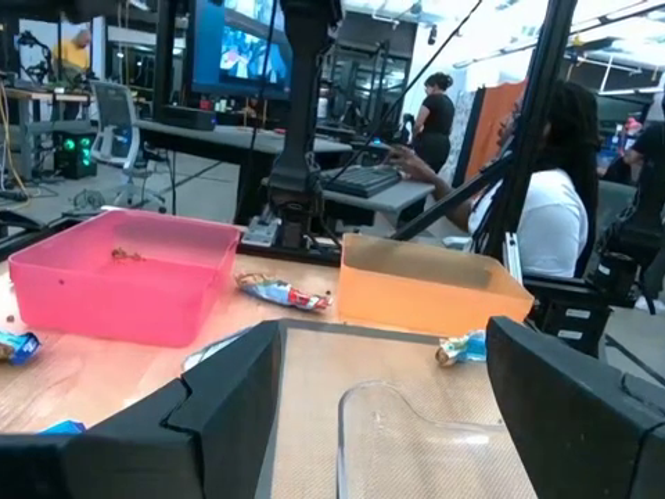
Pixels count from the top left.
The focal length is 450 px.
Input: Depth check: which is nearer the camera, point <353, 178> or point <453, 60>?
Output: point <353, 178>
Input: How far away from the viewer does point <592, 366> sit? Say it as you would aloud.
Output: eight centimetres
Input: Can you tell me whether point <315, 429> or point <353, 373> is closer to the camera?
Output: point <315, 429>
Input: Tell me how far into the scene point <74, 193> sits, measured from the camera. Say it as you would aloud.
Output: three hundred eighty-three centimetres
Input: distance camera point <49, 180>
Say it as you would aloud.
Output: four hundred five centimetres
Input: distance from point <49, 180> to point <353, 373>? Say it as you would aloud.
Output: four hundred forty-eight centimetres
